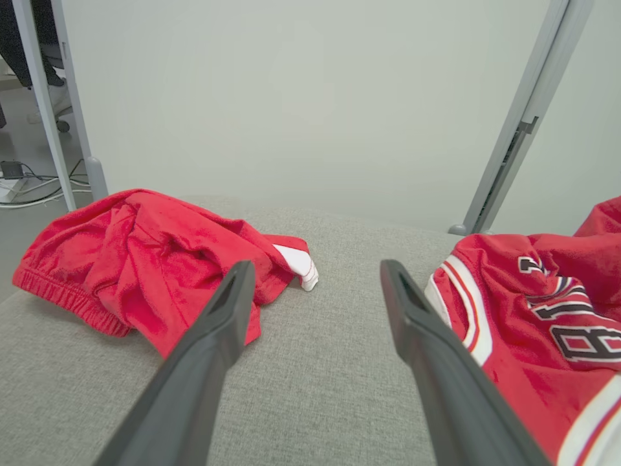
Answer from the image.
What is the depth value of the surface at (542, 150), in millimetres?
636 mm.
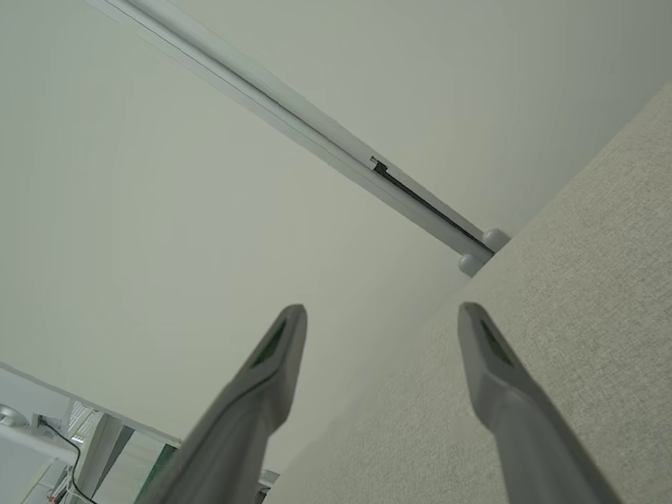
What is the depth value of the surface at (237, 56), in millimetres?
632 mm.
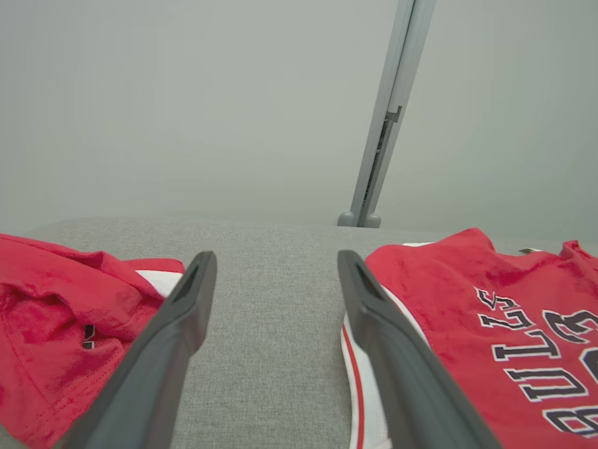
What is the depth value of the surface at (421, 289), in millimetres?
268 mm.
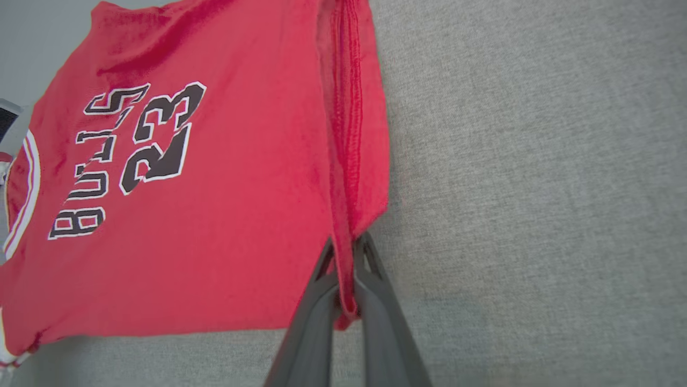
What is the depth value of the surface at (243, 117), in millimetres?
173 mm.
